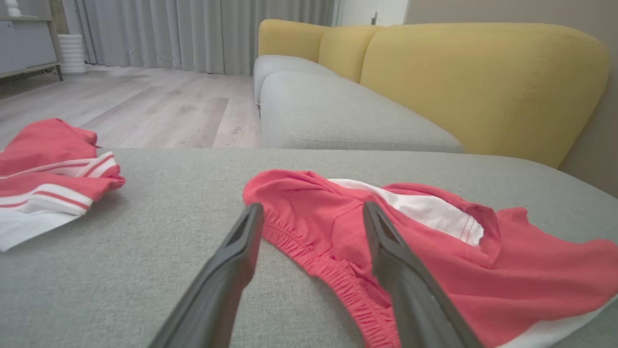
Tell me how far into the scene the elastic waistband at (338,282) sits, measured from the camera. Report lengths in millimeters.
Approximately 178 mm
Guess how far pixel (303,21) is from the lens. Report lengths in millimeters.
Approximately 3398 mm
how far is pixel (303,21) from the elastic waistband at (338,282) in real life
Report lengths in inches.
Approximately 150.4 in
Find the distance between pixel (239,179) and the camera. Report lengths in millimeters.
Approximately 327 mm
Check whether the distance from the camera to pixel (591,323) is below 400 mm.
Yes
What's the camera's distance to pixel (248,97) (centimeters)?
Approximately 238.7 cm
